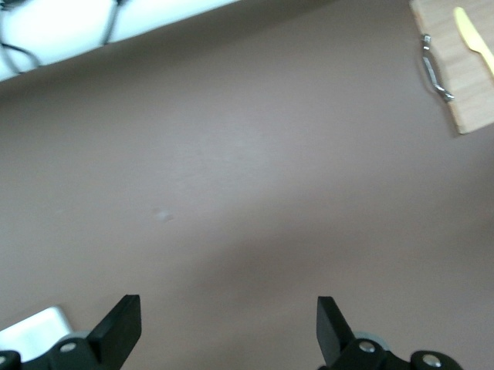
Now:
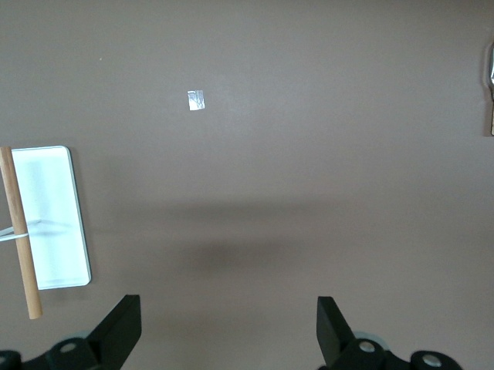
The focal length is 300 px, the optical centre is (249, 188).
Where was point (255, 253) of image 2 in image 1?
[276, 338]
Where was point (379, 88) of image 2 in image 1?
[332, 133]
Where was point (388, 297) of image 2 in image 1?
[430, 331]
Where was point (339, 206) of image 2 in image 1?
[340, 260]
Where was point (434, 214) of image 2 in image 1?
[439, 231]
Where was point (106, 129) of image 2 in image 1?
[87, 273]
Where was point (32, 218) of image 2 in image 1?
out of view
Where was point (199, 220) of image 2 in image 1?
[208, 327]
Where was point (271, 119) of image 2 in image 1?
[240, 203]
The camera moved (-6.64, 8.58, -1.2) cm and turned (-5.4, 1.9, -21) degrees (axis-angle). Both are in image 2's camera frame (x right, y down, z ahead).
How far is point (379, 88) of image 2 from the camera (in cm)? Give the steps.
In image 1: (332, 133)
Lens distortion: small
With the camera's turn undone = (332, 133) rotated by (5.4, -1.9, 21) degrees = (342, 137)
Disparity in y = 137 − 88 = 49 px
Pixels from centre = 137 − 188 = -51 px
Depth = (focal length × move down − pixels from centre × move ahead) / disparity = (300 × 8.58 − (-51) × (-1.2)) / 49 = (2574 − 61.2) / 49 = 2512.8 / 49 = 51.3 cm
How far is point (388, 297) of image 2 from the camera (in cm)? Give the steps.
In image 1: (430, 331)
Lens distortion: small
With the camera's turn undone = (430, 331) rotated by (5.4, -1.9, 21) degrees = (355, 346)
Disparity in y = 346 − 297 = 49 px
Pixels from centre = 346 − 188 = 158 px
Depth = (focal length × move down − pixels from centre × move ahead) / disparity = (300 × 8.58 − 158 × (-1.2)) / 49 = (2574 − (-189.6)) / 49 = 2763.6 / 49 = 56.4 cm
